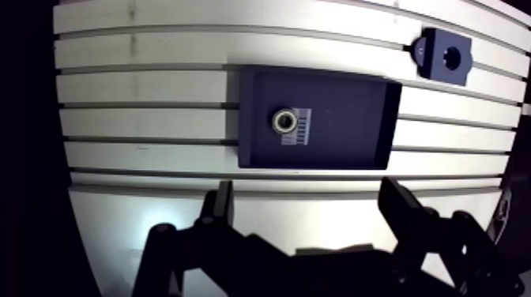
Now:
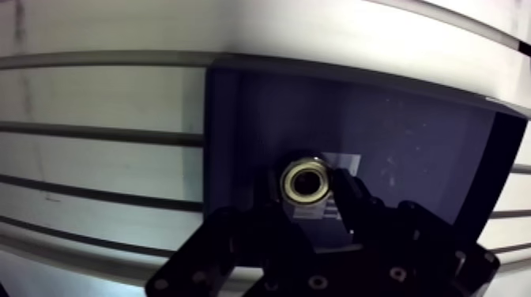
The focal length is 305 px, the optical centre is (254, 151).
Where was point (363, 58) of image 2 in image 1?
[309, 63]
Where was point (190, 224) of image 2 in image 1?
[229, 154]
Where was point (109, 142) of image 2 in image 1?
[186, 109]
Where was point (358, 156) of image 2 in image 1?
[310, 109]
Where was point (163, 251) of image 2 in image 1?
[210, 174]
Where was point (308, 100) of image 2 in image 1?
[284, 84]
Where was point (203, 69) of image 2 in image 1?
[236, 71]
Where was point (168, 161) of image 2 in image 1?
[218, 117]
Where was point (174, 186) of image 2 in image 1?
[220, 131]
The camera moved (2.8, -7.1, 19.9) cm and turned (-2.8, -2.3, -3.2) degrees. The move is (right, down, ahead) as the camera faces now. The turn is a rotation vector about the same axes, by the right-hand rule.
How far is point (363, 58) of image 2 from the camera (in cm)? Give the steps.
Match in image 1: (309, 63)
Lens distortion: too large to triangulate
Depth by eye ≈ 16.2 cm
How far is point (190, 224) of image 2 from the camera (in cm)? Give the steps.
Match in image 1: (229, 154)
Lens distortion: small
Corrected for the turn = (229, 154) rotated by (2.8, 2.3, 3.2) degrees = (242, 138)
Parallax in y = 138 - 224 = -86 px
Pixels from centre = 138 - 151 = -13 px
Depth = (focal length · move down - pixels from centre · move ahead) / parallax = (305 · (-7.1) - (-13) · 19.9) / (-86) = (-2165.5 - (-258.7)) / (-86) = -1906.8 / (-86) = 22.2 cm
